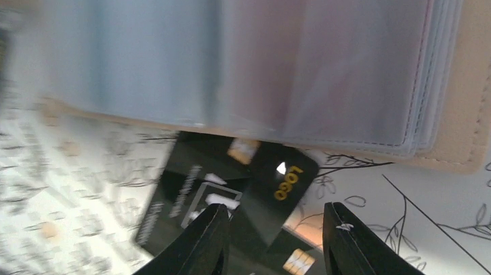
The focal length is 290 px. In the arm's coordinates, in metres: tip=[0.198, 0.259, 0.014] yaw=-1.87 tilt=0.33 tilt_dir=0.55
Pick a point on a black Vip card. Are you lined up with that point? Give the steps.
Black Vip card: pixel (252, 176)
Where the gripper would land: (289, 199)
Gap right in the picture ≈ -0.014 m
Gap up in the picture ≈ 0.008 m
Picture right, in the arm's axes = (cos(yaw), sin(yaw)) = (cos(-1.87), sin(-1.87)) = (-0.295, -0.956)
Picture up, in the arm's axes = (-sin(yaw), cos(yaw)) = (0.956, -0.295)
Move = gap right × picture right + gap up × picture up = -0.014 × (-0.295, -0.956) + 0.008 × (0.956, -0.295) = (0.012, 0.011) m
New position = tip + move = (0.198, 0.259) + (0.012, 0.011) = (0.210, 0.270) m
Length of the move = √(0.012² + 0.011²) = 0.016 m
Lined up (within 0.02 m)? 0.016 < 0.02, so yes
